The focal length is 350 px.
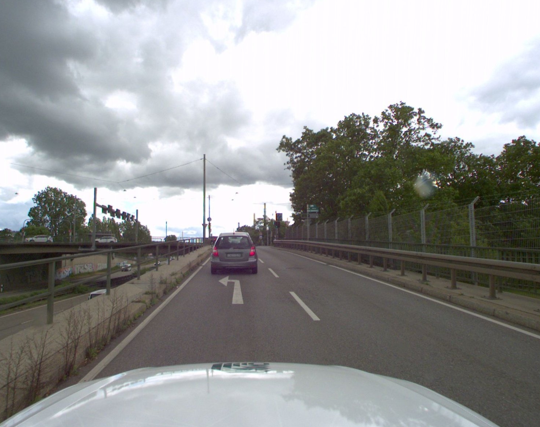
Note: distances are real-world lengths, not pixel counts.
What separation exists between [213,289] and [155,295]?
205cm

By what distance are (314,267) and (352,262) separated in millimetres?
1920

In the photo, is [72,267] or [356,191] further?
[72,267]

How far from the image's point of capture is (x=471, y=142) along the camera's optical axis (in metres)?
55.1

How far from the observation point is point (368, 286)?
10.2m

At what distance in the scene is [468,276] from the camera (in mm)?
9646

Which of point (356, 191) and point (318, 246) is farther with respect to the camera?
point (356, 191)

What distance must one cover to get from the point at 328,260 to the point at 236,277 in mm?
7520

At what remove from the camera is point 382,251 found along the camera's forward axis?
13197 mm

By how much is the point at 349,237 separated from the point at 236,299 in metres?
12.8

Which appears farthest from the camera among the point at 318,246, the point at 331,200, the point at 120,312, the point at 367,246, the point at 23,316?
the point at 331,200

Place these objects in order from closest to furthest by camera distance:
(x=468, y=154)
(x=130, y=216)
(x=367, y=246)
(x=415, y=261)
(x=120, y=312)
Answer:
1. (x=120, y=312)
2. (x=415, y=261)
3. (x=367, y=246)
4. (x=468, y=154)
5. (x=130, y=216)

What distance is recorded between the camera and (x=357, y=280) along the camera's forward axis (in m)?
11.2

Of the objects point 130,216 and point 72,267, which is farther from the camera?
point 72,267

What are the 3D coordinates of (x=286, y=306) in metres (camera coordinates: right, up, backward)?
(0.30, -1.93, -7.44)

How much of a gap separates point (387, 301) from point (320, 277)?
4.35m

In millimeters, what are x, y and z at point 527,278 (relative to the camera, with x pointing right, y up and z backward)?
(4523, -1149, -6741)

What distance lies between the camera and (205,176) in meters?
45.8

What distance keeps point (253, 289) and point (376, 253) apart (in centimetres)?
608

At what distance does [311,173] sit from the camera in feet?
102

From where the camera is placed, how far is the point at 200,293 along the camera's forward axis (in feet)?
28.6

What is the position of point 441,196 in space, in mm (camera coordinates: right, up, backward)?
(15103, 1462, -33556)

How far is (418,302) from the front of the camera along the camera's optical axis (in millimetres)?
7891
